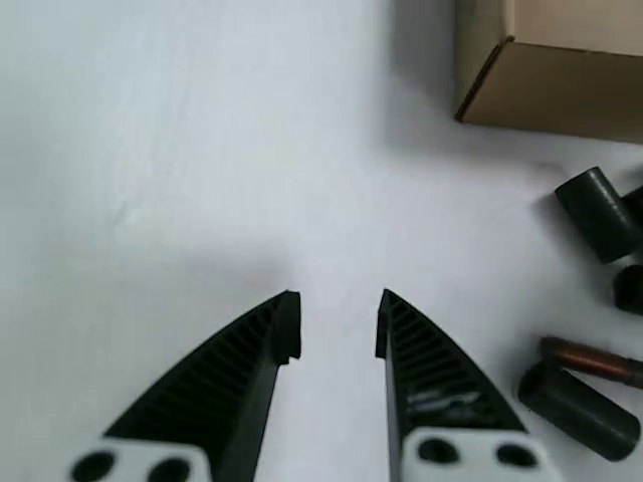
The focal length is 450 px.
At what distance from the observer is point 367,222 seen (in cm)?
18.5

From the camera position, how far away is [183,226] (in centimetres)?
18.1

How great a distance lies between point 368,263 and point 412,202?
0.033 metres

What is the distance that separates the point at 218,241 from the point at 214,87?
0.071m

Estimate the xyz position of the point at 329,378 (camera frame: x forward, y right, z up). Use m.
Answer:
(0.166, 0.003, -0.050)

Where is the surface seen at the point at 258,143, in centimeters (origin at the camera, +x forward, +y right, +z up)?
(19.3, -2.7, 4.2)

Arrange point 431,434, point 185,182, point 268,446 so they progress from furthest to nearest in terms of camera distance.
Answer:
point 185,182, point 268,446, point 431,434

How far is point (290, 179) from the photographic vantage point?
0.620 feet

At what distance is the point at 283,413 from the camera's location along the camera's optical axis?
0.530 feet

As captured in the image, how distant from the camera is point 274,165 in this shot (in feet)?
0.626

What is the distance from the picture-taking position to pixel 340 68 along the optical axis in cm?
20.7

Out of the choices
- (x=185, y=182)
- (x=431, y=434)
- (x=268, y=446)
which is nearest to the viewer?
(x=431, y=434)

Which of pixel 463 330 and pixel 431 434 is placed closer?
pixel 431 434

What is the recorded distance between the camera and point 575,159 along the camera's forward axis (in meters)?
0.197

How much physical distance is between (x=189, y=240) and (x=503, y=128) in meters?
0.143

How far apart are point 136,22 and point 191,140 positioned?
0.068 m

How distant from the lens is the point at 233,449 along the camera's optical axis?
0.081m

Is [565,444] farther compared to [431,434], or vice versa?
[565,444]

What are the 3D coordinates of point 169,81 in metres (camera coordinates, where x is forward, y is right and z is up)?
(0.201, -0.067, 0.070)

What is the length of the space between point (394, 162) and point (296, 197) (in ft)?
0.147

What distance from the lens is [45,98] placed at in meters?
0.196

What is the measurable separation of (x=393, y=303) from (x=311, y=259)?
0.057 meters

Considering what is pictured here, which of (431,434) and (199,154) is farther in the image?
(199,154)
